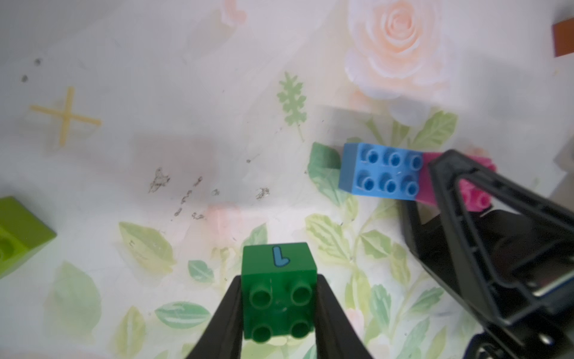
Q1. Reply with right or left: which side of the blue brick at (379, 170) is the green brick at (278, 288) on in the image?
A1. left

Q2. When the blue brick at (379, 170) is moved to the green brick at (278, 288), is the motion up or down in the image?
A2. down

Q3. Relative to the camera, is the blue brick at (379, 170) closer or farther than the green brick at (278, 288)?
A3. farther

